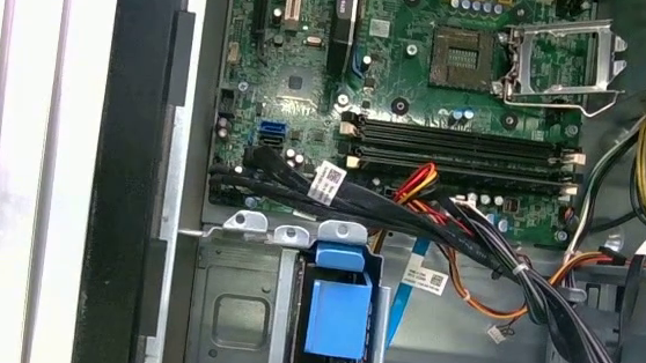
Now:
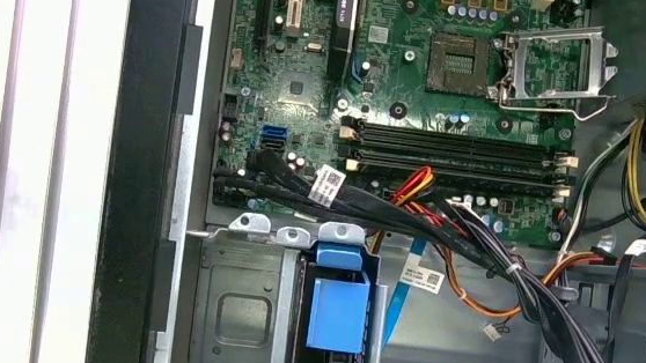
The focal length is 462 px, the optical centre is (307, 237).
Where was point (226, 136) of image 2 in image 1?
[222, 133]
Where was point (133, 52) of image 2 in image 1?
[121, 40]
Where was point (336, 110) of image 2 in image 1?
[336, 105]
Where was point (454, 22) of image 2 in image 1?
[457, 15]
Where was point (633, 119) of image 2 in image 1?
[642, 115]
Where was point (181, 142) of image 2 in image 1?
[172, 135]
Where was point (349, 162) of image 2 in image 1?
[349, 159]
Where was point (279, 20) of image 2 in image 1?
[277, 13]
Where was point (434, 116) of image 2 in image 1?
[437, 112]
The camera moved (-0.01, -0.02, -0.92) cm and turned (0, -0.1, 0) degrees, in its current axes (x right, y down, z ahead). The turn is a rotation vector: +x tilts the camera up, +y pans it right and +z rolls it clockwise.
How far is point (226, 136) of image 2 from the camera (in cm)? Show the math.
Match in image 1: (222, 133)
Lens distortion: small
Without the rotation = (222, 133) rotated by (0, 0.1, 0) degrees = (223, 133)
Parallax in x = 223 − 226 = -3 px, too small to triangulate
Depth by eye ≈ 30.6 cm
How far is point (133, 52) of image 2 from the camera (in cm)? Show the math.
Match in image 1: (121, 40)
Lens distortion: small
Without the rotation = (121, 40) rotated by (0, 0.1, 0) degrees = (122, 40)
Parallax in y = 40 − 52 = -12 px
Pixels from centre = 40 − 237 = -197 px
Depth = (focal length × move down − pixels from centre × move ahead) / parallax = (462 × (-0.02) − (-197) × (-0.92)) / (-12) = (-9.24 − 181.24) / (-12) = -190.48 / (-12) = 15.9 cm
